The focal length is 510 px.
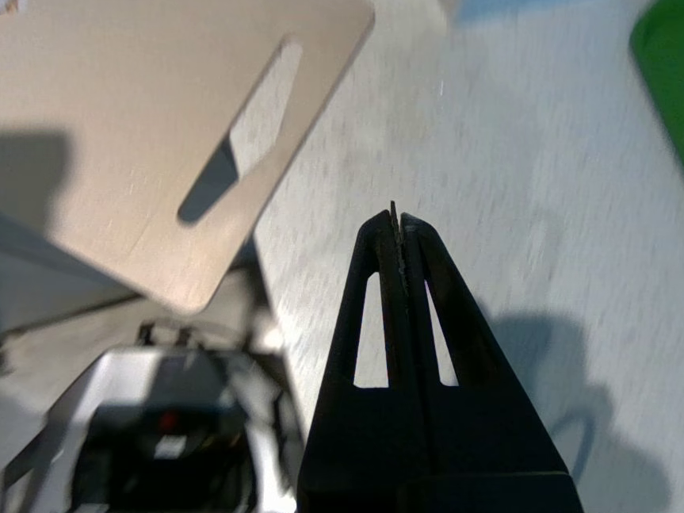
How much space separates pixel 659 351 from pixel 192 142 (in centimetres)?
31.7

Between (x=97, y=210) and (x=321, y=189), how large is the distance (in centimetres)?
14.5

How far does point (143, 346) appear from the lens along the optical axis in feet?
3.441

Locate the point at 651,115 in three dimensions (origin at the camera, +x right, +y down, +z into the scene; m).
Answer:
(0.205, -0.093, 0.329)

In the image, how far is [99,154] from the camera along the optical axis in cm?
33.6

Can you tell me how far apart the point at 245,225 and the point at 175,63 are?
0.126 meters

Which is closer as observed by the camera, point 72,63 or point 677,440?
point 677,440

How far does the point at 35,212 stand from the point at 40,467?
0.822 m

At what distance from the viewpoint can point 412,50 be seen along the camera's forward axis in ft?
1.129

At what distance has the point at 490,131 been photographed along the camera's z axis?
0.331 m

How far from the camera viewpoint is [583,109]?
0.332 metres

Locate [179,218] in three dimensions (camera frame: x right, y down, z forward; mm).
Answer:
(-103, -24, 328)

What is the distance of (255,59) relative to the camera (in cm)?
34.5

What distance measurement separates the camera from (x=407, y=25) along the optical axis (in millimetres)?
348

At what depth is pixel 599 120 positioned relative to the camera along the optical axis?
1.081ft

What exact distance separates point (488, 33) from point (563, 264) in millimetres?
166

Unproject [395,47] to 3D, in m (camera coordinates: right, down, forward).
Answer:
(0.037, -0.142, 0.345)

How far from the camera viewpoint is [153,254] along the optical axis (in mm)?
325
